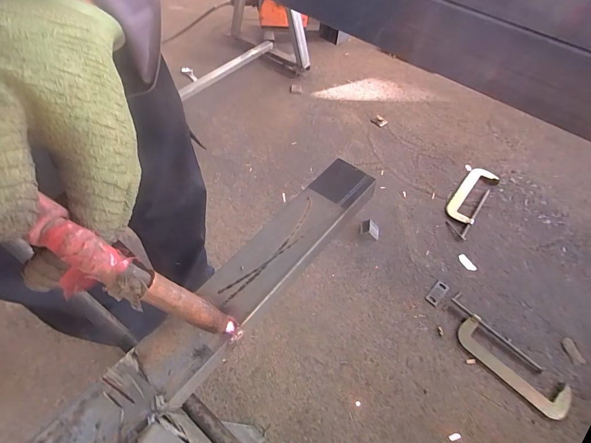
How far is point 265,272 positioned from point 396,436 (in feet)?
2.834

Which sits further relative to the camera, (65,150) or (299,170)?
(299,170)

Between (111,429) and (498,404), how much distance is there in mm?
1111

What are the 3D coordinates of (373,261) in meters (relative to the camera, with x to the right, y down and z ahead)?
(0.285, 0.147, 1.176)

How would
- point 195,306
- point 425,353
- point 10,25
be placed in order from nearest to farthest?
point 10,25
point 195,306
point 425,353

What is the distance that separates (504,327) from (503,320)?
0.039m

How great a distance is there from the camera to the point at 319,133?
1556 mm

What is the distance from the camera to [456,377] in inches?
38.08

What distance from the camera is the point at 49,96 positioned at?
151 millimetres

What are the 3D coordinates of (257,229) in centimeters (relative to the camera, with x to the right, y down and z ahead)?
(-14.3, 2.9, 121.3)

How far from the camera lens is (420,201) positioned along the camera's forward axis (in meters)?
1.381

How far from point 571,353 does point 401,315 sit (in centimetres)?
60.2

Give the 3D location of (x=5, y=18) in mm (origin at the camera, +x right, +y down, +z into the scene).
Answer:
(-133, -93, 148)

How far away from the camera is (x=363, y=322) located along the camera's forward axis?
1.034 meters

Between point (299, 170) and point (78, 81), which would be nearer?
point (78, 81)

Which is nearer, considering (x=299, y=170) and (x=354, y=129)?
(x=299, y=170)

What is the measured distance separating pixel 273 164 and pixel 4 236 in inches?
51.12

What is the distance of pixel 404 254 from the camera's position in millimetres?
1222

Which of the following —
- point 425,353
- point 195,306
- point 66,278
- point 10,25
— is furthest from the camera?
point 425,353

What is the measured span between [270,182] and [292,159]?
0.178 meters

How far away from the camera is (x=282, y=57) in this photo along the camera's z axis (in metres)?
1.874

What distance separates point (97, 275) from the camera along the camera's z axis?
16.2 centimetres

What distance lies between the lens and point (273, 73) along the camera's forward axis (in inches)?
71.45
